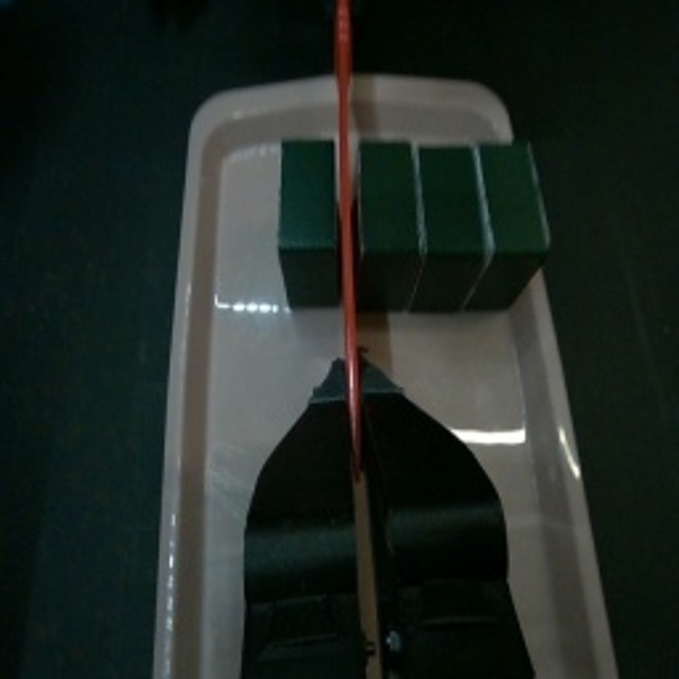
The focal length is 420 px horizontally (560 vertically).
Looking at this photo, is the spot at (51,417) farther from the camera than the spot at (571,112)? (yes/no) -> No
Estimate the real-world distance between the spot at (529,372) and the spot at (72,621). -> 7.7in
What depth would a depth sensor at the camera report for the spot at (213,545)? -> 6.3in
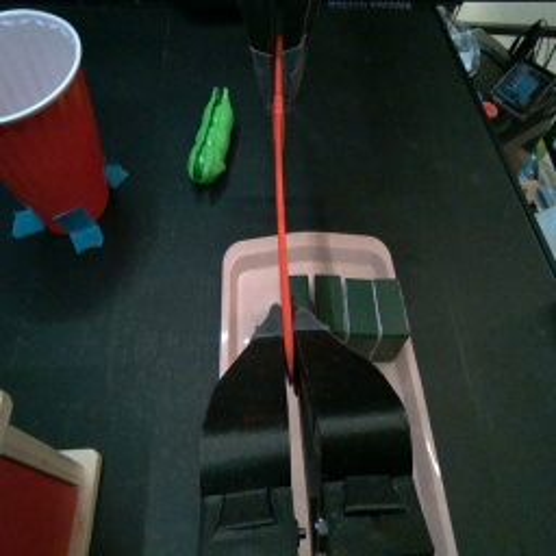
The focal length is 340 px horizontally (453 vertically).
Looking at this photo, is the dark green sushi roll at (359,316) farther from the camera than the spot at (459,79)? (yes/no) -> No
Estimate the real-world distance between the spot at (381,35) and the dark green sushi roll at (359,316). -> 15.2in
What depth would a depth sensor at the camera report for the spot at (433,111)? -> 16.8in
